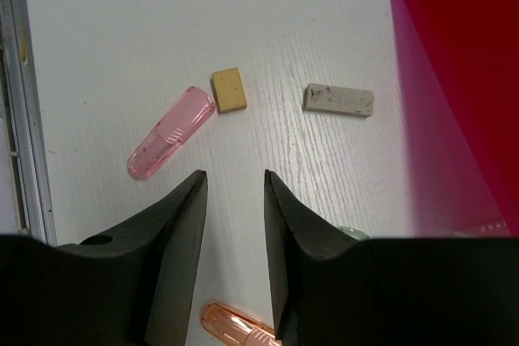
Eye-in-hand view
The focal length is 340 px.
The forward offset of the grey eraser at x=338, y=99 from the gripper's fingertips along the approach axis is 120 mm.
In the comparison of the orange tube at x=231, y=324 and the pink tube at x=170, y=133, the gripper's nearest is the pink tube.
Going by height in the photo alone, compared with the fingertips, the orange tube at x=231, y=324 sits lower.
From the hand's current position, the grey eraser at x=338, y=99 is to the right.
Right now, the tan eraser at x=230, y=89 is 137 mm from the gripper tips.
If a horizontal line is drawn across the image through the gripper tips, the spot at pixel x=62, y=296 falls below it.
